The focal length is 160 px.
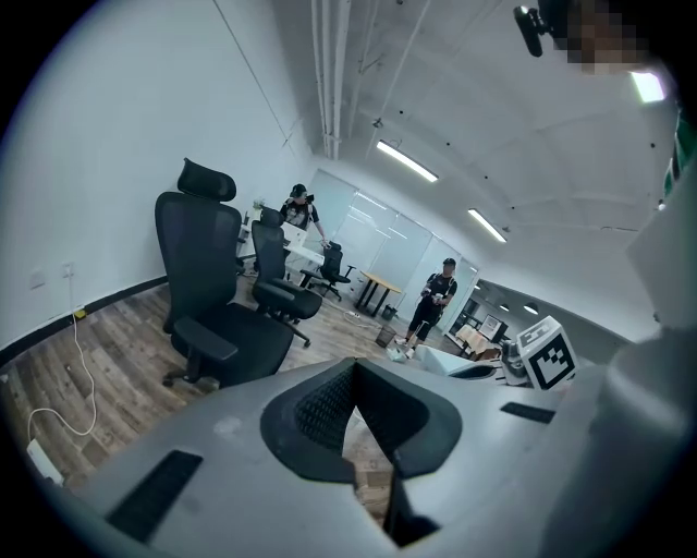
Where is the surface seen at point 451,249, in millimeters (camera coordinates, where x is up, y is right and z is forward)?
(790, 2642, 3986)

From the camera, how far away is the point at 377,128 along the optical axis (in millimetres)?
1877

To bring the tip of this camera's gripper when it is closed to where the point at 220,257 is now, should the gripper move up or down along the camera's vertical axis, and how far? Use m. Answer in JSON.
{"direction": "up", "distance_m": 0.158}

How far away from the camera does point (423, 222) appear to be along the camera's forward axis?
12.315 ft

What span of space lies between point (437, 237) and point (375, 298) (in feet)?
7.299

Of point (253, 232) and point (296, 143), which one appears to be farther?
point (296, 143)

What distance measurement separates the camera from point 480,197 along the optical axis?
118.82 inches

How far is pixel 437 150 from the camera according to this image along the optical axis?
96.26 inches

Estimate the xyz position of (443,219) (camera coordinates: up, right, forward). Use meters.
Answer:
(1.514, 2.339, 3.780)

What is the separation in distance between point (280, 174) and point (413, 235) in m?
3.119

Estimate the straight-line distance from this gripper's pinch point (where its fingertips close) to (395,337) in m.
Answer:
2.922

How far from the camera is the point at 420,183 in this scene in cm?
352.5

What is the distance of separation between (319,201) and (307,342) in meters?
3.034

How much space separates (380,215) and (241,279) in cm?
309.0

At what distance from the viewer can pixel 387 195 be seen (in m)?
3.540

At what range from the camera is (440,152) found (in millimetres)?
2451

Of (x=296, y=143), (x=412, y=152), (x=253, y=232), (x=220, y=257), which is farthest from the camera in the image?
(x=412, y=152)

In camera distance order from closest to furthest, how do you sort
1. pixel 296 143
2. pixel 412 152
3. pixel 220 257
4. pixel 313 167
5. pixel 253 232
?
pixel 220 257, pixel 253 232, pixel 296 143, pixel 412 152, pixel 313 167

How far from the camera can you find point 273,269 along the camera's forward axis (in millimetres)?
1329

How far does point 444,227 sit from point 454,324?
2908 mm

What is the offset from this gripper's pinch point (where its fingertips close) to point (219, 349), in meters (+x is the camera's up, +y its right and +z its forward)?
(-0.152, -0.394, 0.271)

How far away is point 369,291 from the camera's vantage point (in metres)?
3.800

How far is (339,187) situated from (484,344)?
4.464m

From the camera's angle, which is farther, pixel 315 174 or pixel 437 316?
pixel 315 174

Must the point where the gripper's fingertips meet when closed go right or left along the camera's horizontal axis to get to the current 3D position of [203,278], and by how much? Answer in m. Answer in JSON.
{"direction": "left", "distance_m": 0.681}

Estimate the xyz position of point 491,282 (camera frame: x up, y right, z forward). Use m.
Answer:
(-0.119, 3.898, 3.814)

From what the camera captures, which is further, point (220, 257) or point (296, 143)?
point (296, 143)
